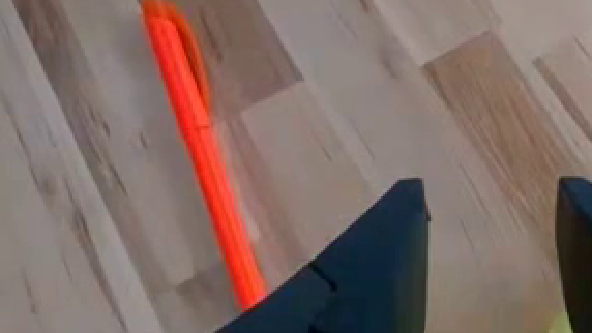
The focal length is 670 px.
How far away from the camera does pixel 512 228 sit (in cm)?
25.3

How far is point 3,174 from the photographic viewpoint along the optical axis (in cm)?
27.9

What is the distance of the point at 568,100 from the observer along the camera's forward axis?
26.6 cm

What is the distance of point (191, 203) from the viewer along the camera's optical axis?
0.880ft

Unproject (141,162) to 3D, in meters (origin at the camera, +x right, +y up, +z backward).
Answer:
(-0.057, 0.003, -0.275)

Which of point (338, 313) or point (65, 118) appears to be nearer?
point (338, 313)

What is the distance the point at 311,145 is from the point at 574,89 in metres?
0.11

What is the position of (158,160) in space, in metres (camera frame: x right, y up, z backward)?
(-0.051, 0.003, -0.275)

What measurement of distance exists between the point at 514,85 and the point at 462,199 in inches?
2.17

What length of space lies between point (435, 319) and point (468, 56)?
0.11m

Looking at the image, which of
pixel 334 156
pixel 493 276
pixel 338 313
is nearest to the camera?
pixel 338 313

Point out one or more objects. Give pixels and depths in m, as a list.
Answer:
- red-orange marker (201, 141): 0.270 m

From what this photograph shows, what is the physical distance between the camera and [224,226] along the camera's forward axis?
260 mm

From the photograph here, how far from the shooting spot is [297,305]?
0.07m

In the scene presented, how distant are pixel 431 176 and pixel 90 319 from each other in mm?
131

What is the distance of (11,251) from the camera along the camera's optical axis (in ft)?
0.88

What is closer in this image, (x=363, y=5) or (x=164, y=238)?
(x=164, y=238)

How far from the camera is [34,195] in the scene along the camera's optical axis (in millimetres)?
275
